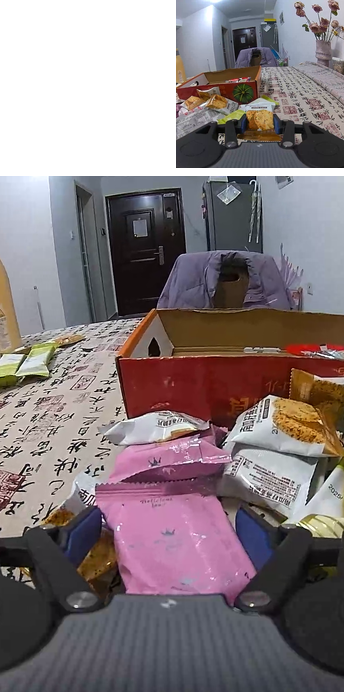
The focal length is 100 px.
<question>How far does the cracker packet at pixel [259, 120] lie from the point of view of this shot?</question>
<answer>Somewhere near 0.4 feet.</answer>
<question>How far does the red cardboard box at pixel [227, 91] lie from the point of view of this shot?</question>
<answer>Somewhere near 0.8 feet.</answer>
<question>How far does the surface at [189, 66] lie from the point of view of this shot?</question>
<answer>Somewhere near 8.6 feet.</answer>
